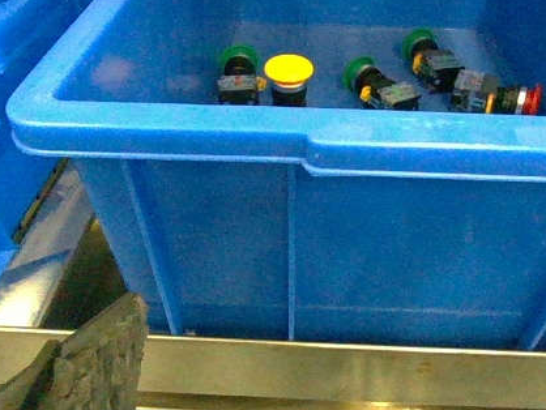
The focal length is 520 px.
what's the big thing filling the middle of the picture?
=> a blue plastic bin
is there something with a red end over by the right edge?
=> yes, there is
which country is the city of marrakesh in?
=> morocco
Please report the distance between the lens and the dark switch seen at (494, 98).
=> 45.8 cm from the camera.
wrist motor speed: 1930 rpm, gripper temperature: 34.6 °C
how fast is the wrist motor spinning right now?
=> 1930 rpm
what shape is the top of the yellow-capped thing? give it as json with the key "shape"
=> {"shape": "round"}
